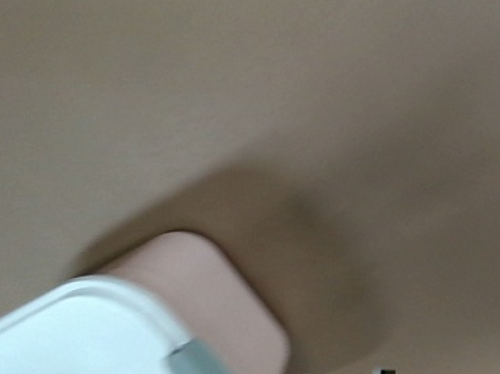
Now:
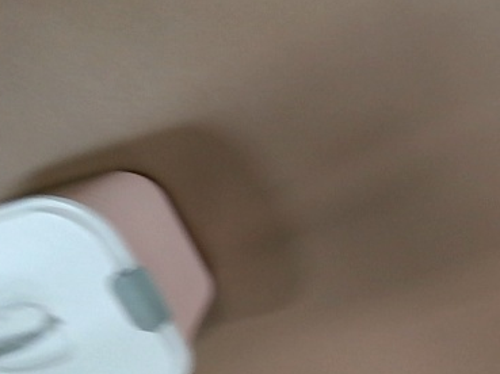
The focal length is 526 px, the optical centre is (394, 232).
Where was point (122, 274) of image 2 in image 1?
[175, 351]
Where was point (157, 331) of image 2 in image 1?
out of view
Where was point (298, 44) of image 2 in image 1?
[330, 45]
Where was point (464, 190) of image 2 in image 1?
out of view
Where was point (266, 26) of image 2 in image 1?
[290, 33]
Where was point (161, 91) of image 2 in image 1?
[193, 135]
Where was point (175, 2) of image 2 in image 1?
[186, 30]
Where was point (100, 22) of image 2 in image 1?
[115, 73]
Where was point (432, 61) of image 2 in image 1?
[495, 28]
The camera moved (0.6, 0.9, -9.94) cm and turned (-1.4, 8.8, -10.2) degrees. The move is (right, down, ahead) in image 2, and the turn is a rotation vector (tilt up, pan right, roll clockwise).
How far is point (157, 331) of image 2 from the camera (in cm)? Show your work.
In image 1: out of view, so can't triangulate
Estimated depth ≈ 50.3 cm
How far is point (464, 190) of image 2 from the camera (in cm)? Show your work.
In image 1: out of view, so can't triangulate
Estimated depth ≈ 57.5 cm
